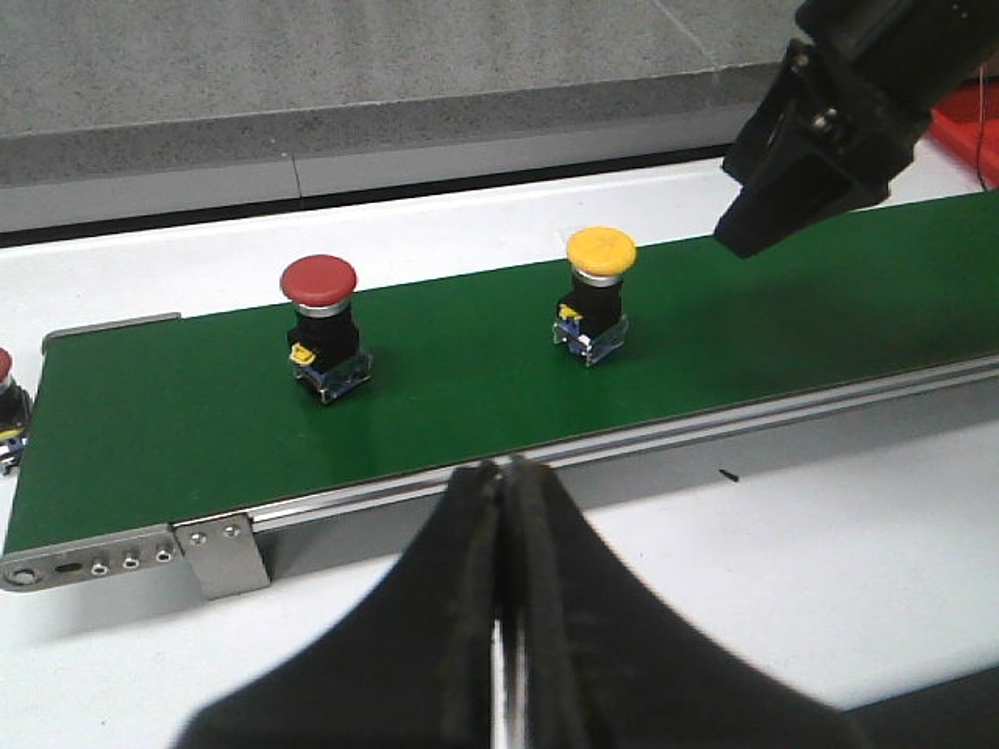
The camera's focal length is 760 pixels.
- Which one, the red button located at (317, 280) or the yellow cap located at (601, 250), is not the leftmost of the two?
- the yellow cap
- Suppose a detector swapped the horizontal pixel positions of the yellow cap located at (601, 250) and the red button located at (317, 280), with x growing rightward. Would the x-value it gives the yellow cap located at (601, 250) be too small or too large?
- too small
